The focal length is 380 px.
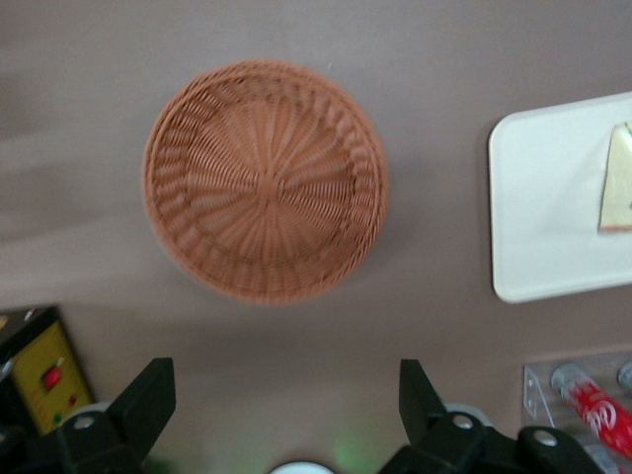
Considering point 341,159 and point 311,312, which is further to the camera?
point 311,312

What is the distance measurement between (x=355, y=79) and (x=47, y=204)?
0.439 m

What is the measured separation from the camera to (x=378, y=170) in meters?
0.445

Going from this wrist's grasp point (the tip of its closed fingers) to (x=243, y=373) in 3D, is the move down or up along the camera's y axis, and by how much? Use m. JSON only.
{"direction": "down", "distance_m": 0.157}

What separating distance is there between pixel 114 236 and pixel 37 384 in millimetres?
217

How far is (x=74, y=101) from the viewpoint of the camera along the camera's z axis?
0.470m

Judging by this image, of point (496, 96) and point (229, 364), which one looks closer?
point (496, 96)

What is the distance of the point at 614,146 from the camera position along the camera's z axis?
0.485 meters

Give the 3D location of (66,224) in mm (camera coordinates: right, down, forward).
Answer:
(-346, -24, 523)

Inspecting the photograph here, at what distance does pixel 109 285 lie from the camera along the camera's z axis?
55.4 centimetres

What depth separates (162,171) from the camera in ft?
1.503

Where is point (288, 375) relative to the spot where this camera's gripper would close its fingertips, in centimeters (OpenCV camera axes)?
(-3.6, 16.1, 44.8)

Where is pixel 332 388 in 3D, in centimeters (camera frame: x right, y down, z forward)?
(2.2, 23.7, 62.0)

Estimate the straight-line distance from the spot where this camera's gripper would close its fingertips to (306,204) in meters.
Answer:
0.355

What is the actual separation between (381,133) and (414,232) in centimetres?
14.3

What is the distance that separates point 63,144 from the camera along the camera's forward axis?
0.487 meters

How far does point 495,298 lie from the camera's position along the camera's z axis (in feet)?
1.865

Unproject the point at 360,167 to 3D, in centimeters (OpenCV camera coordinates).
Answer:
(5.2, -9.2, 47.0)

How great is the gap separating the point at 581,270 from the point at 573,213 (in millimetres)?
90

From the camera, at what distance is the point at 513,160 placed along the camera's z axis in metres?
0.499

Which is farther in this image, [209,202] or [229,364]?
[229,364]

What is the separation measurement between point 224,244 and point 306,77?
9.45 inches

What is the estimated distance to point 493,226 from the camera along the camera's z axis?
20.79 inches

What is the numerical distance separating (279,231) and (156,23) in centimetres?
28.6

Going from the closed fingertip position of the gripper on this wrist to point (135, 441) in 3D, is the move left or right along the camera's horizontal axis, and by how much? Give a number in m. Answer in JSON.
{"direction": "left", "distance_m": 0.044}
